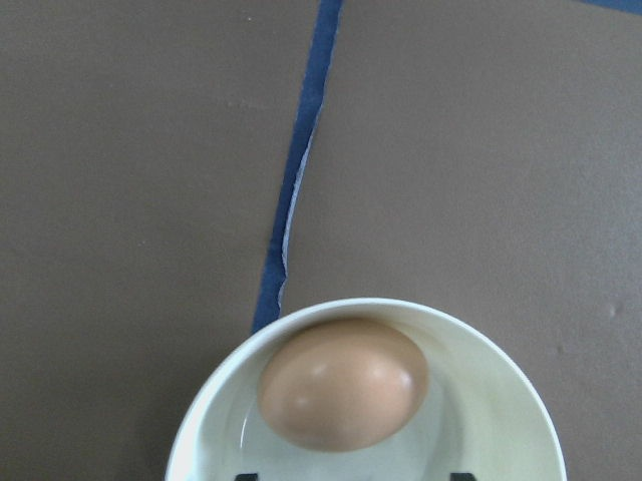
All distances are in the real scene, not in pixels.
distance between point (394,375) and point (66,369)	127 mm
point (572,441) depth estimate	190 mm
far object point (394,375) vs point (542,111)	Point (542,111)
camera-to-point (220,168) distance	192 mm
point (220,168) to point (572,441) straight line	183 mm
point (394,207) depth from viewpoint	194 mm
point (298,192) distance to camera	193 mm
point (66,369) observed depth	183 mm
